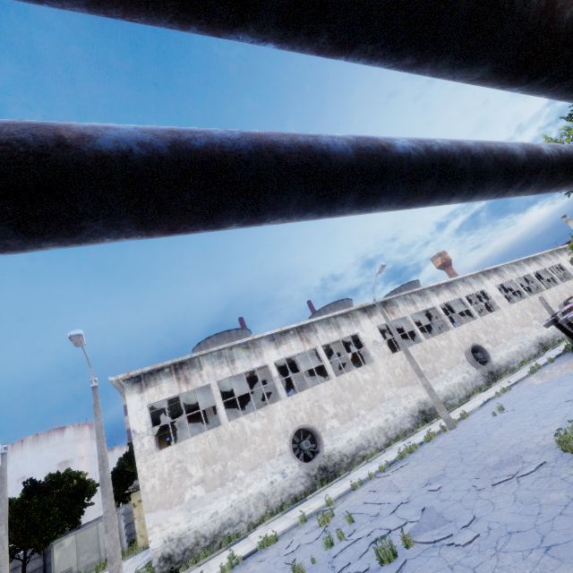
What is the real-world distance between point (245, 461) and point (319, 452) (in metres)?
4.48

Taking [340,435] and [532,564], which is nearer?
[532,564]

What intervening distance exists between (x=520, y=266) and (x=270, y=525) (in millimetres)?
39900

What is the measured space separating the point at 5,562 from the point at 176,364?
11.2 metres

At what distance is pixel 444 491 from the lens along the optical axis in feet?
30.7

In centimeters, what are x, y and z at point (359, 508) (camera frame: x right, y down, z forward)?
(286, 867, 1121)

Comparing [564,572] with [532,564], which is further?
[532,564]

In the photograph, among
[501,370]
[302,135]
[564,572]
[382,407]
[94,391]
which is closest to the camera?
[302,135]

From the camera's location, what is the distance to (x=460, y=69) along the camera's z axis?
1494 mm

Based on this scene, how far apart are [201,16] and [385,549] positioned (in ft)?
32.6

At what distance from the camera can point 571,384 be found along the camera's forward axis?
14.4 metres

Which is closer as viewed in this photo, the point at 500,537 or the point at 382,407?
the point at 500,537

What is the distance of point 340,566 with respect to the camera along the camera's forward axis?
25.6 feet

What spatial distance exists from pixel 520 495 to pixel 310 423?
504 inches

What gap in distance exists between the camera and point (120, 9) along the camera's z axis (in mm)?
863

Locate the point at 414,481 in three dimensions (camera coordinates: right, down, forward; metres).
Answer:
(5.03, 7.63, 11.22)

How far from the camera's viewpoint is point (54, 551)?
25.5 meters

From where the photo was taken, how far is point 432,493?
9.61 metres

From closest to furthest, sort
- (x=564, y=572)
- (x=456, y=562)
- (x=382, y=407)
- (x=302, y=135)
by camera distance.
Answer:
(x=302, y=135) < (x=564, y=572) < (x=456, y=562) < (x=382, y=407)

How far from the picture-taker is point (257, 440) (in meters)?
17.4

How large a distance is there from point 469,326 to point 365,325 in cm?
1155

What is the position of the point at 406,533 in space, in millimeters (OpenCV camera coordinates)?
(3351, 6864, 7973)

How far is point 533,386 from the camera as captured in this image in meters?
17.6
